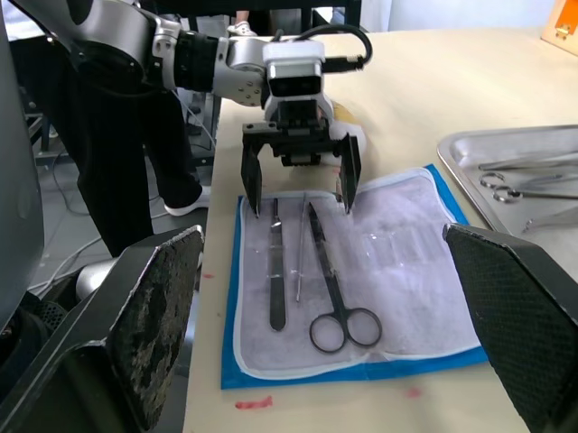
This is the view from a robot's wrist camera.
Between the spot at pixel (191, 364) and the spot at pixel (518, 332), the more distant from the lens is the spot at pixel (191, 364).
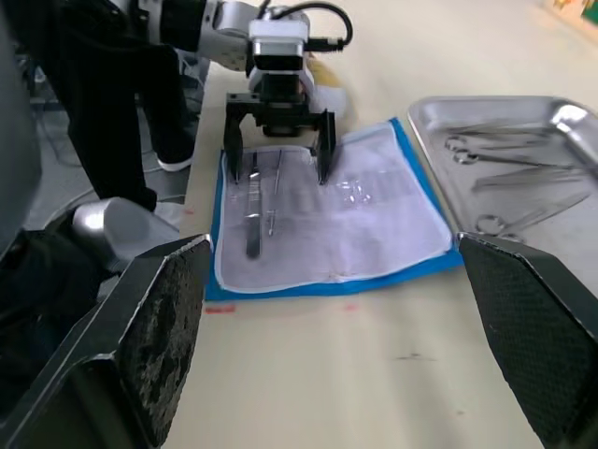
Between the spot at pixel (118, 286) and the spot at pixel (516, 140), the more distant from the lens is the spot at pixel (516, 140).
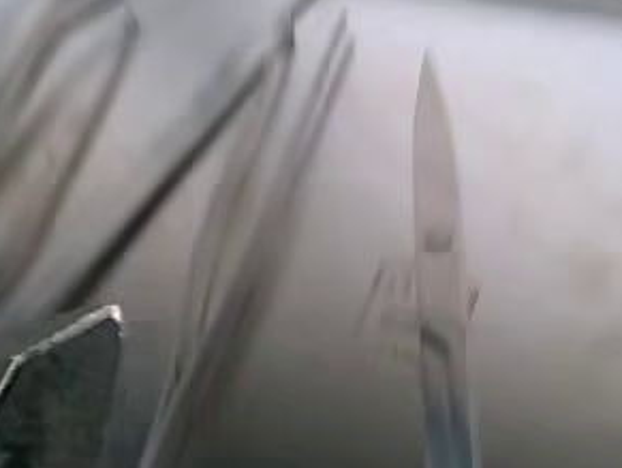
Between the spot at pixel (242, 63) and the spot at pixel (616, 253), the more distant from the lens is the spot at pixel (242, 63).
